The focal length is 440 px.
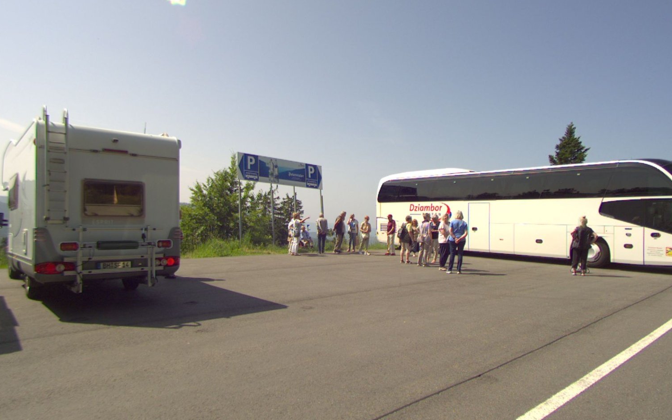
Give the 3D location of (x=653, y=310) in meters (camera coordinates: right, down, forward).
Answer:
(5.31, 1.62, 7.60)

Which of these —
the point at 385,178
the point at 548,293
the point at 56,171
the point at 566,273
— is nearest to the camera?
the point at 56,171

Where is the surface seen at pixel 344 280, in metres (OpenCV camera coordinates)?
(0.20, 1.63, 10.59)

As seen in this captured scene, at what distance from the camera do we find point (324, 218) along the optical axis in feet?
60.8

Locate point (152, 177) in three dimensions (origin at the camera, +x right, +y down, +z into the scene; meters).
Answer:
(-3.17, -0.54, 7.54)

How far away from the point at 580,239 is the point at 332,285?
7615 mm

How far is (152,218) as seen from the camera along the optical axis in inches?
295

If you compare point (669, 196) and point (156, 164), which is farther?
point (669, 196)

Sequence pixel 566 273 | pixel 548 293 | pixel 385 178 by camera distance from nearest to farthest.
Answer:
pixel 548 293 → pixel 566 273 → pixel 385 178

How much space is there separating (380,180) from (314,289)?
13.7 metres

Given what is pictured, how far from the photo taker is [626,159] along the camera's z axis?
14.1 metres

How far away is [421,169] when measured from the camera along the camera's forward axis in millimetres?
20937

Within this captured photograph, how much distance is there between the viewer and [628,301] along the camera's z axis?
8323 mm

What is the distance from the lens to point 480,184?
707 inches

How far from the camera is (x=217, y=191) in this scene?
73.1 feet

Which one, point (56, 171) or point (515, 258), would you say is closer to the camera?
point (56, 171)

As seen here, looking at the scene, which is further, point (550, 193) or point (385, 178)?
point (385, 178)

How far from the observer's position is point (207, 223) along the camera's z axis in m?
21.4

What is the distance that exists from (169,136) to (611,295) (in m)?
9.03

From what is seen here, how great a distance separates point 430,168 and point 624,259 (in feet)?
27.9

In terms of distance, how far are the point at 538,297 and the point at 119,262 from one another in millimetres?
7629

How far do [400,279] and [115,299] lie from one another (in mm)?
6354

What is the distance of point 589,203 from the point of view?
48.5 ft
